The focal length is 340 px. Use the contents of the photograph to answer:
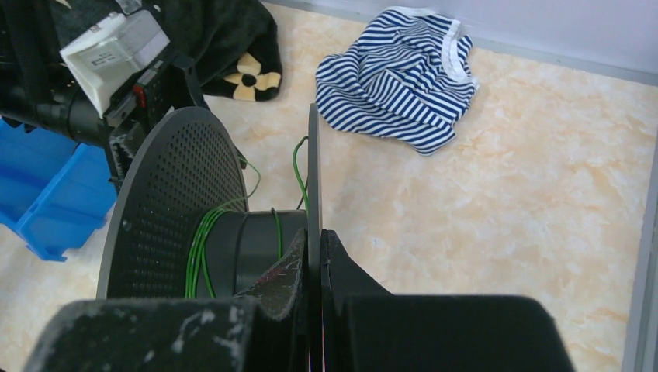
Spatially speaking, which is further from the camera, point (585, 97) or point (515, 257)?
point (585, 97)

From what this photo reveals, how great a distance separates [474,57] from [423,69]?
0.101 metres

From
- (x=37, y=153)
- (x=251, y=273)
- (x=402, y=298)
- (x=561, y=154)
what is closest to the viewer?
(x=402, y=298)

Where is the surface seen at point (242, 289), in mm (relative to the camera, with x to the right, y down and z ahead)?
(-40, 47, 155)

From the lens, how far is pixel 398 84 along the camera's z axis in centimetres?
46.7

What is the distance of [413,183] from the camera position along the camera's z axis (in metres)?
0.477

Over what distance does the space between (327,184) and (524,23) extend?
388 millimetres

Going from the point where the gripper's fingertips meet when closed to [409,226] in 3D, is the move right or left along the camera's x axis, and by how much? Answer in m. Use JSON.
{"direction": "right", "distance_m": 0.114}

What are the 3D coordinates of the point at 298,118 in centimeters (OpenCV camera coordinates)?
(-4.9, -11.0, 53.2)

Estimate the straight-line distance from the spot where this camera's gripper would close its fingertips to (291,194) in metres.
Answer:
0.351

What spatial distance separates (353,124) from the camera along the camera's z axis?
48.8cm

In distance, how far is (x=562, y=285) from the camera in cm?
41.4

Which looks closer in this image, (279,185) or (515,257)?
(515,257)

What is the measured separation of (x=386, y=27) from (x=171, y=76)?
0.368 meters

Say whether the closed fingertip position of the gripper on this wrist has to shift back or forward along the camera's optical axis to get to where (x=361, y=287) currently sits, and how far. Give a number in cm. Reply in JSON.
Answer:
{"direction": "back", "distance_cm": 6.7}

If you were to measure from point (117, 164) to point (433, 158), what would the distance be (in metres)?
0.388

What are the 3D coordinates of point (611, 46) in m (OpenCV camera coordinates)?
(0.413, -0.208, 0.485)

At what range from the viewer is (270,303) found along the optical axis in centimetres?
7.1

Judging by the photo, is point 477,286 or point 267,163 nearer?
point 477,286

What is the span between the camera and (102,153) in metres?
0.460

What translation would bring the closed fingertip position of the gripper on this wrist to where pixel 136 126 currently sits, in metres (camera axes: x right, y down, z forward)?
(-0.141, -0.067, 0.101)

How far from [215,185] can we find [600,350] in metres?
0.471

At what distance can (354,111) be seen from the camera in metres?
0.481

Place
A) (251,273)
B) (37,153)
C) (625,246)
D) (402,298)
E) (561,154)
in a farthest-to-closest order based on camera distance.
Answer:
(37,153), (561,154), (625,246), (251,273), (402,298)

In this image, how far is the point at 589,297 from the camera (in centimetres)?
40.6

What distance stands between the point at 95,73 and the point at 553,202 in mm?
518

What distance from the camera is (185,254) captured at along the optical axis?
0.155m
